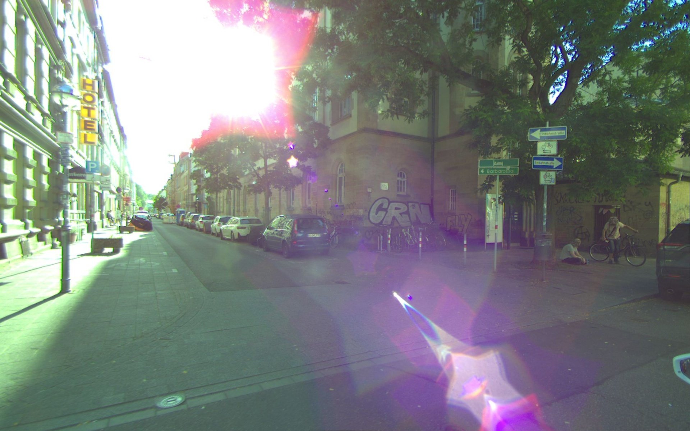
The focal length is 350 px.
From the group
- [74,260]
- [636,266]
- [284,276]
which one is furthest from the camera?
[636,266]

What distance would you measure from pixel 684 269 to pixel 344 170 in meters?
12.6

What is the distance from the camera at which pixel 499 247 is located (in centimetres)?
1530

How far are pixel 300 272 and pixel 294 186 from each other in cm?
1397

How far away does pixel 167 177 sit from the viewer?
196 feet

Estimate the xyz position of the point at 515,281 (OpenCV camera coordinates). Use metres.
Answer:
(3.90, 1.41, 8.20)

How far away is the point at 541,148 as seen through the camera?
8.47m

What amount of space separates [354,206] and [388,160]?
261cm

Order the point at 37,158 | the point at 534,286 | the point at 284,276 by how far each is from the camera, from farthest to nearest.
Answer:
the point at 37,158, the point at 284,276, the point at 534,286

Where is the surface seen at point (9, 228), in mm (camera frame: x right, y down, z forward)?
(-9311, 275, 9754)

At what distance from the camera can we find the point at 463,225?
1585 centimetres

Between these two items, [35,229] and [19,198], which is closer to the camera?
[19,198]

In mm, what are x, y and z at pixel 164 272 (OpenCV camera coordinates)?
(-4375, 1255, 8436)

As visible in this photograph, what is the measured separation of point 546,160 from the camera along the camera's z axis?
8472mm

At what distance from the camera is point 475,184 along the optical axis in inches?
489

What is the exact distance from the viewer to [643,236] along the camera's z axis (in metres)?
14.5

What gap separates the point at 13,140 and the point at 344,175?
470 inches

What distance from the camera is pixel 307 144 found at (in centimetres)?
1679

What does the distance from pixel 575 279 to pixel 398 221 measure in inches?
350

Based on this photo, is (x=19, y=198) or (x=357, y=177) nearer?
(x=19, y=198)

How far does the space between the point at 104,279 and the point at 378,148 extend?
11649 mm

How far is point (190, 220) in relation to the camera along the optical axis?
37.1 metres

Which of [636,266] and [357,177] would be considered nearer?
[636,266]
